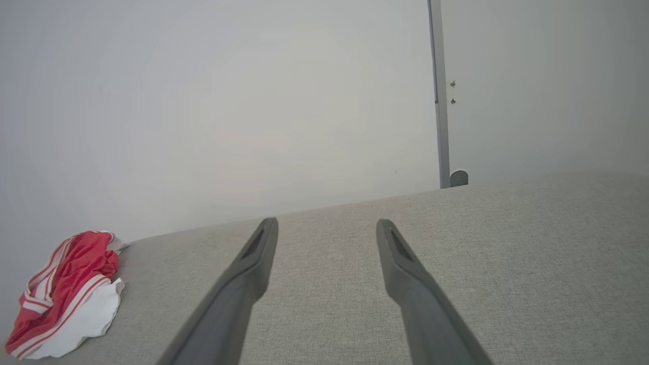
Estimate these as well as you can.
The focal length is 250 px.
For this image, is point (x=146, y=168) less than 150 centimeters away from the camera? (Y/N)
Y

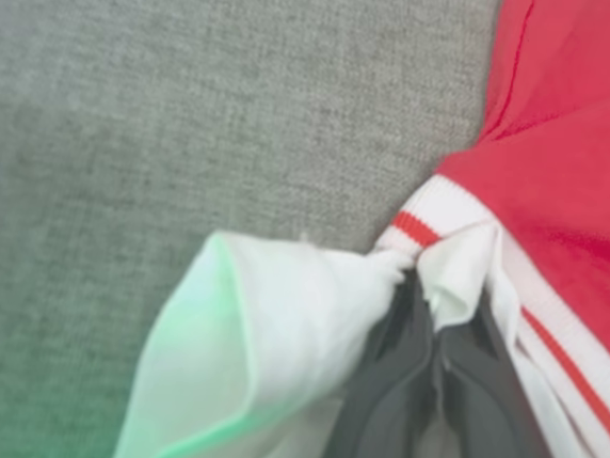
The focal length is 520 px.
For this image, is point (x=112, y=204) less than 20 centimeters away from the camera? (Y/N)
Y

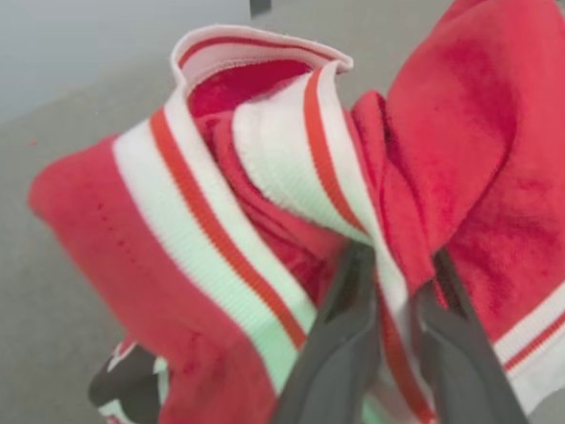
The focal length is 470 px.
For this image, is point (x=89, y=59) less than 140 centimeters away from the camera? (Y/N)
Y

